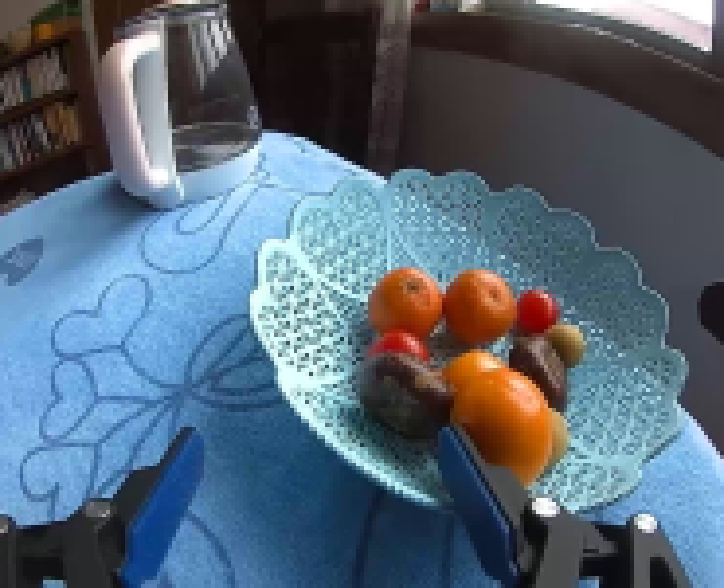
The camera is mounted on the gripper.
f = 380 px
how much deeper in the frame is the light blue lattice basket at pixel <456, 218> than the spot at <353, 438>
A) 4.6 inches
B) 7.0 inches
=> A) 4.6 inches
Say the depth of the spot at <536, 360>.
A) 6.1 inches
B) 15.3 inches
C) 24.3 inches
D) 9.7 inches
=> A) 6.1 inches
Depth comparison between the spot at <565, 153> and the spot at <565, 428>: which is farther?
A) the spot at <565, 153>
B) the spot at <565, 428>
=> A) the spot at <565, 153>
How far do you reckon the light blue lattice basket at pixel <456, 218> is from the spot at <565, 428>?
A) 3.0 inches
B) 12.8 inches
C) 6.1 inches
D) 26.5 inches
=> C) 6.1 inches
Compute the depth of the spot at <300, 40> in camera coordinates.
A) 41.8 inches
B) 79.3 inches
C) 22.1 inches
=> A) 41.8 inches
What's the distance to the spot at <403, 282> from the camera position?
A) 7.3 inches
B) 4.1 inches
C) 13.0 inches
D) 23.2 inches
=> A) 7.3 inches
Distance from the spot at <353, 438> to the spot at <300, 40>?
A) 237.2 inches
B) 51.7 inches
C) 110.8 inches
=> B) 51.7 inches
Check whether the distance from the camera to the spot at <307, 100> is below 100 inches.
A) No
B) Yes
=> B) Yes
